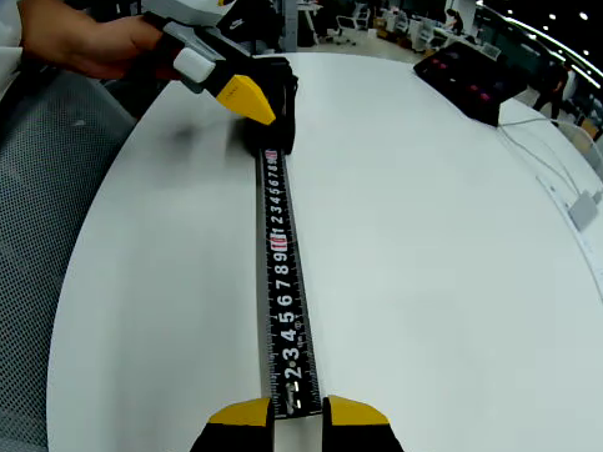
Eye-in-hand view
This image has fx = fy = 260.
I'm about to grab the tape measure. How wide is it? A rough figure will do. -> 0.02 m
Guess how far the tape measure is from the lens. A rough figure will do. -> 0.12 m
